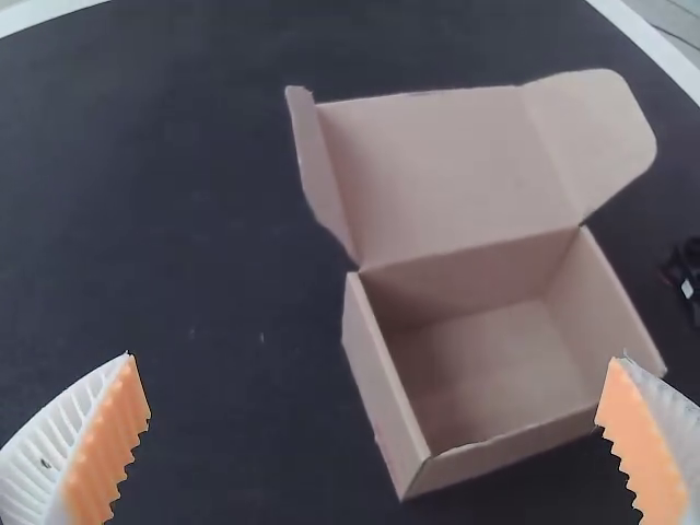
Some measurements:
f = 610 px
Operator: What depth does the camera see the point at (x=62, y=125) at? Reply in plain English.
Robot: In camera coordinates, the point at (x=62, y=125) has a depth of 0.552 metres.
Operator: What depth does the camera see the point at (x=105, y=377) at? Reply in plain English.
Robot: In camera coordinates, the point at (x=105, y=377) has a depth of 0.113 metres.
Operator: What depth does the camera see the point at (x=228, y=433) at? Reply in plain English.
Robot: In camera coordinates, the point at (x=228, y=433) has a depth of 0.385 metres.
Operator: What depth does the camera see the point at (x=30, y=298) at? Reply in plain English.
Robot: In camera coordinates, the point at (x=30, y=298) has a depth of 0.424 metres.
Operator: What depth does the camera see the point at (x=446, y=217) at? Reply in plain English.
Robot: In camera coordinates, the point at (x=446, y=217) has a depth of 0.389 metres.
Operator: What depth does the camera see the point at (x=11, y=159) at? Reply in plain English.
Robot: In camera coordinates, the point at (x=11, y=159) has a depth of 0.516 metres.
